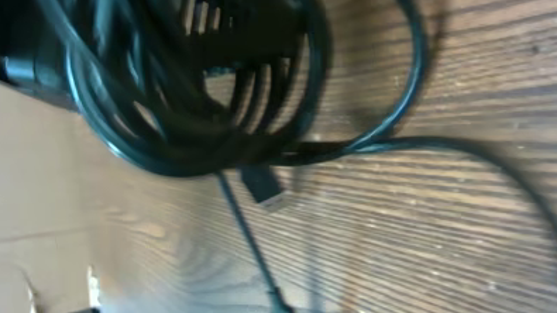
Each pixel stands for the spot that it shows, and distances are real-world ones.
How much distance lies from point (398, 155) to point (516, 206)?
1.87 inches

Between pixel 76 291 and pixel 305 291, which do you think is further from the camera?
pixel 76 291

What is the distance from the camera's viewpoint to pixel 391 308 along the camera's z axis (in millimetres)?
181

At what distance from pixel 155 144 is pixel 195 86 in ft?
0.067

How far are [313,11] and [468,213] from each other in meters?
0.085

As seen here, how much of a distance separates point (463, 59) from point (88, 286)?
0.847m

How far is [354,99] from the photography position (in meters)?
0.187

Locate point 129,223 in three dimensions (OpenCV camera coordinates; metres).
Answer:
(-0.184, 0.083, 0.558)

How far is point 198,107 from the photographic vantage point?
0.137 metres

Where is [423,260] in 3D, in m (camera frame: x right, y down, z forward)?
(0.053, 0.038, 0.165)

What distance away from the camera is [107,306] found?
0.774m

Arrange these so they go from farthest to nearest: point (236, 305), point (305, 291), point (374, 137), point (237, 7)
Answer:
point (236, 305)
point (305, 291)
point (374, 137)
point (237, 7)

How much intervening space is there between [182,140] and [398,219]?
88 mm

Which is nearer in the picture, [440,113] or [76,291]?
[440,113]

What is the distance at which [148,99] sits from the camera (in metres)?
0.127

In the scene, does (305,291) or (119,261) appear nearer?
(305,291)

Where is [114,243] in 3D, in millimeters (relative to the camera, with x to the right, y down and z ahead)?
(-232, 124, 643)

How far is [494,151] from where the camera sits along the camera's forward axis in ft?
0.451

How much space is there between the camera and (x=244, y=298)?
0.974 ft

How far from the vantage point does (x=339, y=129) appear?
0.197 meters

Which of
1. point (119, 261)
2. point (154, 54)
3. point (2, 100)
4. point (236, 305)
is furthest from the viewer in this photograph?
point (2, 100)

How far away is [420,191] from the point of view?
16.2 centimetres
